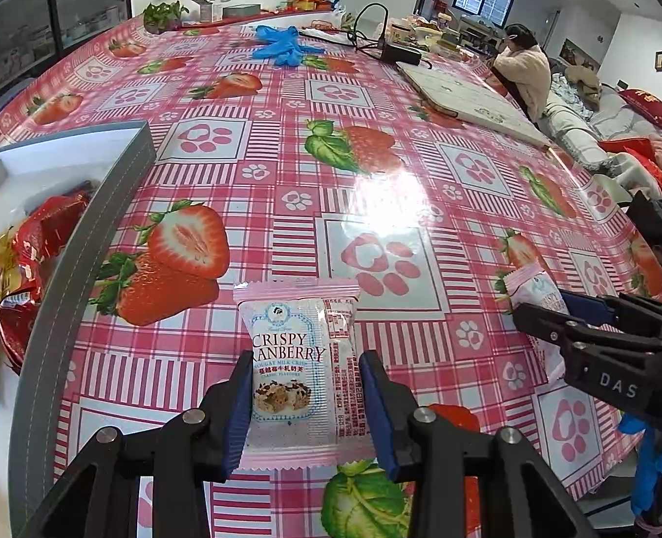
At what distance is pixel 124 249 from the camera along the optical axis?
0.15m

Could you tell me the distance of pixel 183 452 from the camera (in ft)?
0.18

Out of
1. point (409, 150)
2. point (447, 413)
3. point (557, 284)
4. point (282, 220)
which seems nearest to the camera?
point (447, 413)

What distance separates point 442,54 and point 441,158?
1205mm

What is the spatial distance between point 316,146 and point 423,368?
0.19 meters

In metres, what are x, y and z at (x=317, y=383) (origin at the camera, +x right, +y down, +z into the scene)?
(-0.004, 0.041, 0.102)

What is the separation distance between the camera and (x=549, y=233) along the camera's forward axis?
24.2 cm

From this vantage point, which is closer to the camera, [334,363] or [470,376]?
[334,363]

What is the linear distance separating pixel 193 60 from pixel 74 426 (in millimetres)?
480

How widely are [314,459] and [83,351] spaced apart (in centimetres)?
12.5

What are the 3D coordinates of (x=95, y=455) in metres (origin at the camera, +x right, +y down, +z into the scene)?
(-0.059, 0.047, 0.047)

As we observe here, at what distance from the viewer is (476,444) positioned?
6.7cm

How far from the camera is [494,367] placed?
151mm

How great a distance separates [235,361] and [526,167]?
389 millimetres

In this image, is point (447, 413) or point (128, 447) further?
point (447, 413)

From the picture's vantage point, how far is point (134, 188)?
0.554 ft

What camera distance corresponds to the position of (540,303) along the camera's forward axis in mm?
159

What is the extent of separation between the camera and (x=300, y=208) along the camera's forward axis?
0.19 m

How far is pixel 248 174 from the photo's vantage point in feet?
0.66

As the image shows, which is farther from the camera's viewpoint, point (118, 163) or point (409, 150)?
point (409, 150)

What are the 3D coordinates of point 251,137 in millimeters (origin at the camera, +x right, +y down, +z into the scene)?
(-65, -112, 229)

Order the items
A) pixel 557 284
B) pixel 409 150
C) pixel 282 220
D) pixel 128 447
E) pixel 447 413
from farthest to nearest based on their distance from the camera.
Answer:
pixel 409 150 > pixel 557 284 > pixel 282 220 > pixel 447 413 > pixel 128 447

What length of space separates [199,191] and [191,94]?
178 millimetres
